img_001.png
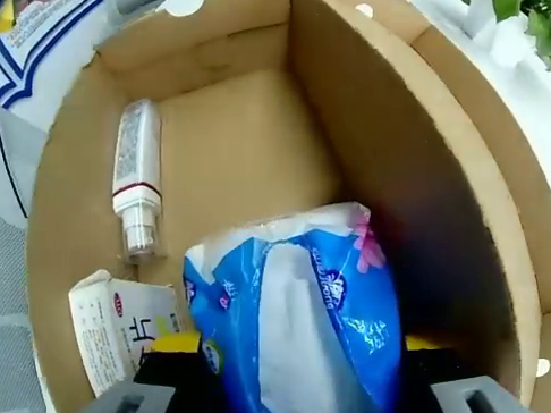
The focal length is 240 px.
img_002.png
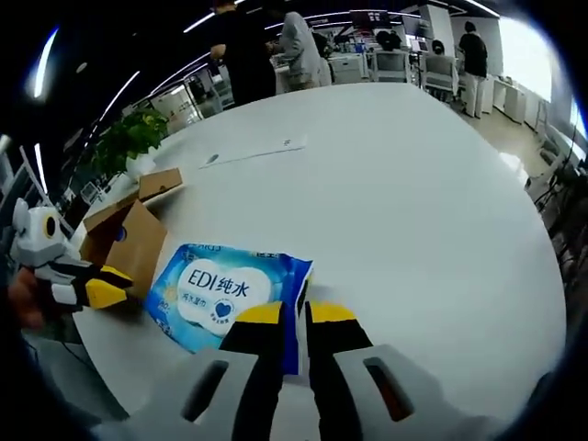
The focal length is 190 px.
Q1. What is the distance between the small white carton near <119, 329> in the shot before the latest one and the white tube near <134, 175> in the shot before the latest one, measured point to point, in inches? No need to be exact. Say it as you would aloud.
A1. four inches

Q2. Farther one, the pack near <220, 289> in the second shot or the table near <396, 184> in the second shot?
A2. the table

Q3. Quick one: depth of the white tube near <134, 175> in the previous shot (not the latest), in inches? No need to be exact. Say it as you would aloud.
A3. five inches

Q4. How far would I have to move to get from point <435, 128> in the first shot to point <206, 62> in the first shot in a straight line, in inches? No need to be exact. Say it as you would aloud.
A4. seven inches

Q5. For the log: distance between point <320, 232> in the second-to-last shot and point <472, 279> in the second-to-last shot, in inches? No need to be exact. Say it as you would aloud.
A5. two inches

